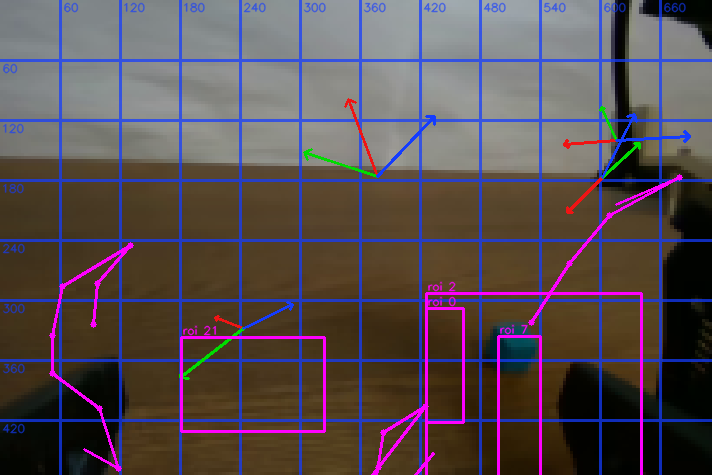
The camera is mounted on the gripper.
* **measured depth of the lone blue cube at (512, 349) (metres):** 0.341
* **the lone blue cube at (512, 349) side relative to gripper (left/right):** right
